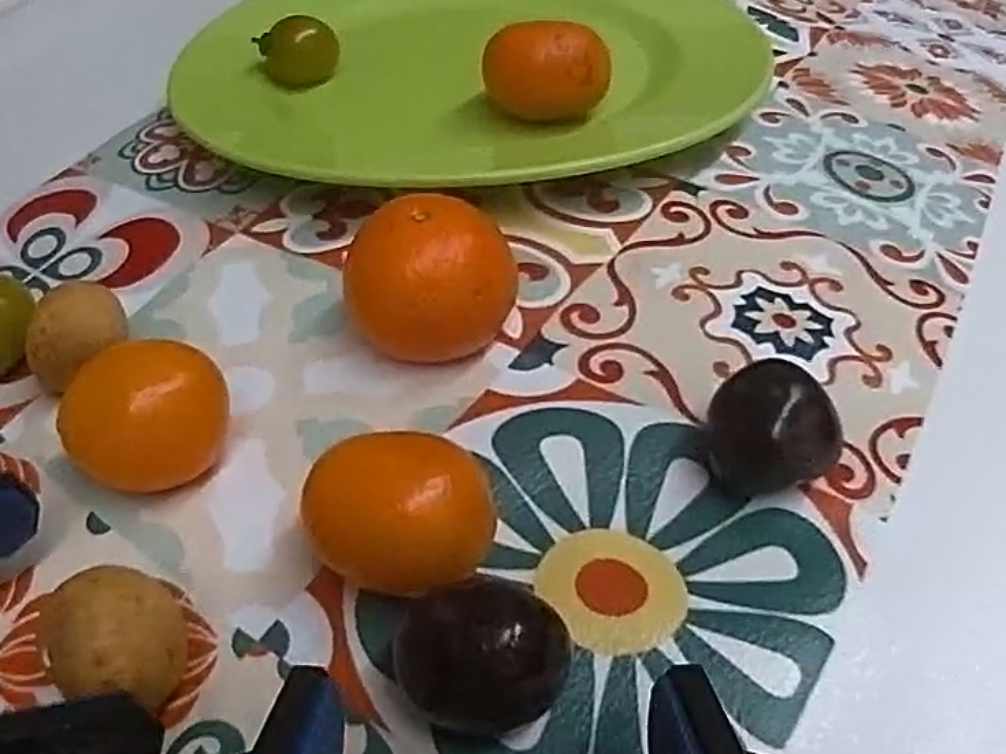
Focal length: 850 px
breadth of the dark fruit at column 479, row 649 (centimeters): 3
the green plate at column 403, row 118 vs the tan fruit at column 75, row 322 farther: green plate
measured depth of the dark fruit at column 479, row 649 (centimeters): 13
